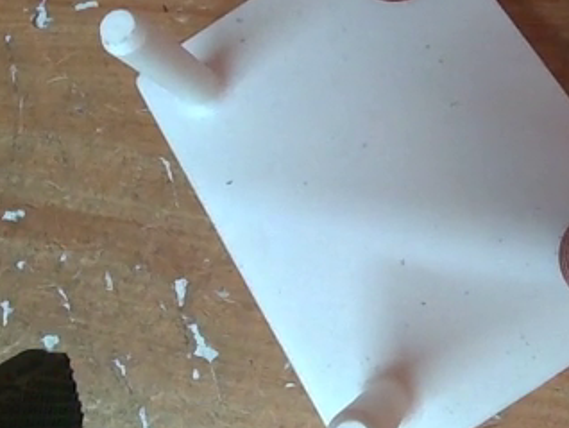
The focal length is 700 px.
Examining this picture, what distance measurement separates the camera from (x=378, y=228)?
22.2 centimetres

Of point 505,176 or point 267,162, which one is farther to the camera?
point 267,162

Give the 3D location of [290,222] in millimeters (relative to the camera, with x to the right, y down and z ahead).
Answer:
(3, 3, 230)

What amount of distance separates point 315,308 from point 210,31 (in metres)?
0.103

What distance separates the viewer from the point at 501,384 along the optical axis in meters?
0.207

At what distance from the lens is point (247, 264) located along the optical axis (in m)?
0.233

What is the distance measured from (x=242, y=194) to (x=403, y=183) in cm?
5.4

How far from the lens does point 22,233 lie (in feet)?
0.899

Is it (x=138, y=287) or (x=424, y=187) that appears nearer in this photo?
(x=424, y=187)

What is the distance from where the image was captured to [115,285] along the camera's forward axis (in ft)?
0.857

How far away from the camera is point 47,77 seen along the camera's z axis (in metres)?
0.280

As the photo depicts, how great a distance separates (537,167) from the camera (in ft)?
0.689

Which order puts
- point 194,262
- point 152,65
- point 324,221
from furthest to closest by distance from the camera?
point 194,262
point 324,221
point 152,65

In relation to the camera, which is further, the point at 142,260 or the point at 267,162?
the point at 142,260

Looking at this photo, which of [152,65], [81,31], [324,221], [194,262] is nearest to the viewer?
[152,65]

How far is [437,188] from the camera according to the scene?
218mm

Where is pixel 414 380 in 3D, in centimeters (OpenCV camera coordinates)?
(4.0, 5.0, 21.4)

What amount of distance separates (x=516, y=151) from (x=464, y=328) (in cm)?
5.7

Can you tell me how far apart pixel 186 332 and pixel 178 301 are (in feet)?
0.036

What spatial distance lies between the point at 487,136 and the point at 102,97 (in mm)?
146

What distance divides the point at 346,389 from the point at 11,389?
145 millimetres

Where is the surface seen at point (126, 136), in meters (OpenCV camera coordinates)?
(-0.058, -0.029, 0.267)

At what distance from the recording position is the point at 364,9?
231 mm
